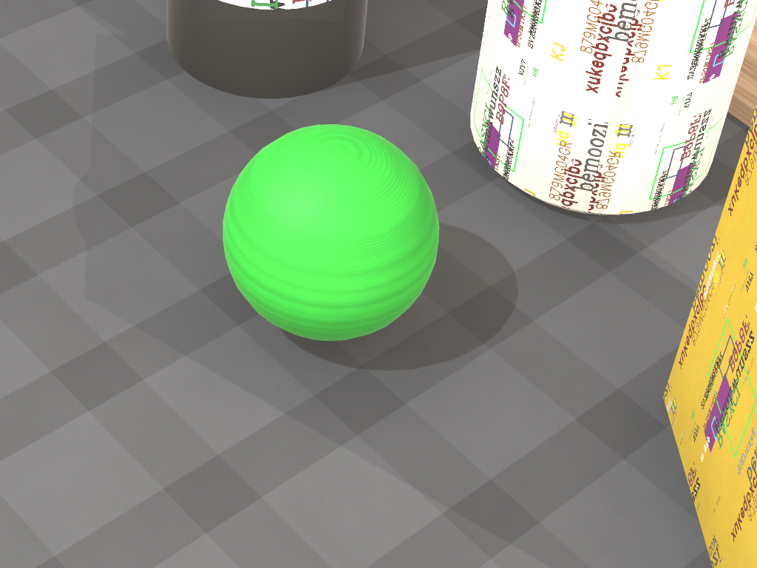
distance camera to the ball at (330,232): 45.2 cm
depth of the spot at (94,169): 54.7 cm
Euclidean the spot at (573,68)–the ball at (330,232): 10.7 cm
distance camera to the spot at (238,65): 57.2 cm
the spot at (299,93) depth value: 58.4 cm
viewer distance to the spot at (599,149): 52.3 cm
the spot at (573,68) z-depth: 50.4 cm
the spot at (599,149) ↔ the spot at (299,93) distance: 12.2 cm
